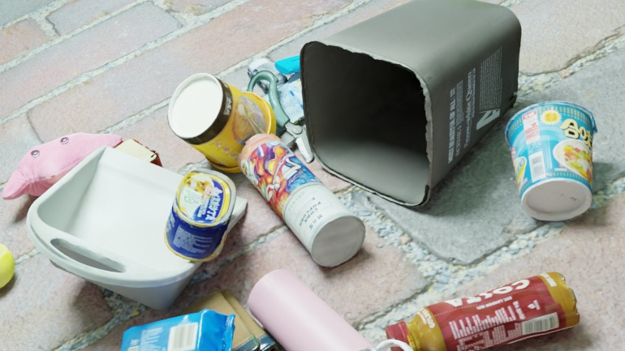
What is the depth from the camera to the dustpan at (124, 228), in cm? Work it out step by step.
Opposite edges: (38, 198), (200, 266)
Physical size parallel to the image plane: about 21.1 cm
Size in the image = sqrt((200 - 38)^2 + (266 - 198)^2) = 176 px
Focal length: about 740 px
Depth = focal length * physical size / size in the image = 740 * 21.1 / 176 = 88.7 cm
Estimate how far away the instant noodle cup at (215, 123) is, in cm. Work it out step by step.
Opposite edges: (197, 73), (272, 134)
Physical size parallel to the image plane: about 13.2 cm
Size in the image = sqrt((272 - 197)^2 + (134 - 73)^2) = 97 px
Depth = focal length * physical size / size in the image = 740 * 13.2 / 97 = 100.7 cm
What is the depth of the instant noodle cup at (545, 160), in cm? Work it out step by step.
Opposite edges: (550, 101), (550, 221)
Physical size parallel to the image plane: about 13.5 cm
Size in the image = 221 - 101 = 120 px
Depth = focal length * physical size / size in the image = 740 * 13.5 / 120 = 83.2 cm
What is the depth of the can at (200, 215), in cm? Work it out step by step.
Opposite edges: (200, 172), (200, 261)
Physical size parallel to the image plane: about 10.6 cm
Size in the image = 261 - 172 = 89 px
Depth = focal length * physical size / size in the image = 740 * 10.6 / 89 = 88.1 cm
